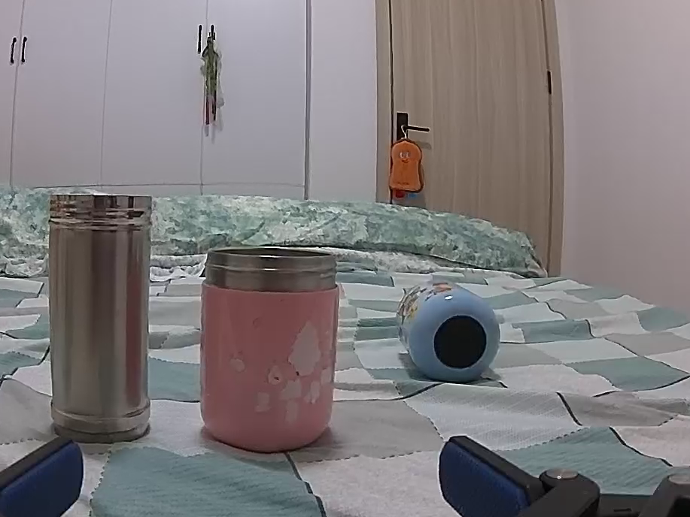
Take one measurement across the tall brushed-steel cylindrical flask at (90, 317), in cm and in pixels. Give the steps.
Real size ≈ 6.0 cm
Edge pixels: (49, 317), (148, 318)
Size in the image = √((148 - 49)² + (318 - 317)²) = 99 px
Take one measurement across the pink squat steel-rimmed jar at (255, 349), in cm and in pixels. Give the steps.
Real size ≈ 7.9 cm
Edge pixels: (199, 347), (335, 352)
Size in the image = √((335 - 199)² + (352 - 347)²) = 136 px
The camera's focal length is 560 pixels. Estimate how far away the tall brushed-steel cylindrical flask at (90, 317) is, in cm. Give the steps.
Distance = focal length · real size / size in the image = 560 · 6.0 / 99 = 33.9 cm
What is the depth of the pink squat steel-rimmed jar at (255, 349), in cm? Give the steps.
Distance = focal length · real size / size in the image = 560 · 7.9 / 136 = 32.5 cm
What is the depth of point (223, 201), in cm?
126.9
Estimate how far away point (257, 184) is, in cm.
233.6
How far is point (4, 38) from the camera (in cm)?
219.6
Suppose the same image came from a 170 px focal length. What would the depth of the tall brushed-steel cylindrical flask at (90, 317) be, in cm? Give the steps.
Distance = focal length · real size / size in the image = 170 · 6.0 / 99 = 10.3 cm
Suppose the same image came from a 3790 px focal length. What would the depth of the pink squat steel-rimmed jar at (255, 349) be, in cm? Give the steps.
Distance = focal length · real size / size in the image = 3790 · 7.9 / 136 = 220.2 cm
